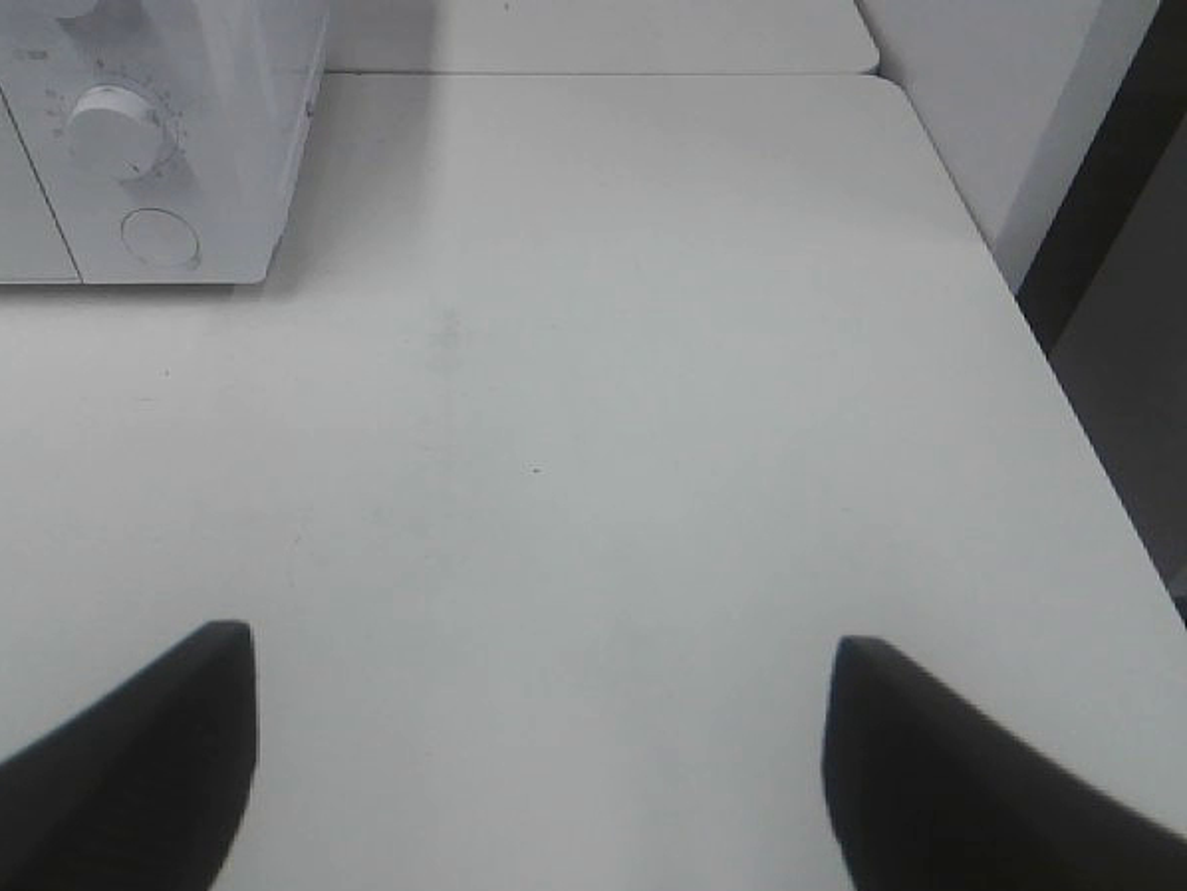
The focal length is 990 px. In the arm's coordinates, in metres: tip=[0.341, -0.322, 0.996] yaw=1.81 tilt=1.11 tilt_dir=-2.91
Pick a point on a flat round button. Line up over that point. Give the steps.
Flat round button: at (159, 239)
Where the gripper would land: below the picture
Error right in the picture ≈ -0.179 m
Error up in the picture ≈ 0.342 m
Picture right, in the arm's axes = (cos(yaw), sin(yaw)) = (cos(1.81), sin(1.81)) = (-0.237, 0.972)
Picture up, in the arm's axes = (-sin(yaw), cos(yaw)) = (-0.972, -0.237)
Move = error right · picture right + error up · picture up = -0.179 · (-0.237, 0.972) + 0.342 · (-0.972, -0.237) = (-0.290, -0.255) m
Target = tip + move = (0.341, -0.322) + (-0.290, -0.255) = (0.051, -0.577) m
Distance to move = √((-0.290)² + (-0.255)²) = 0.386 m
Already lined up (within 0.02 m)? 0.386 ≥ 0.02, so no
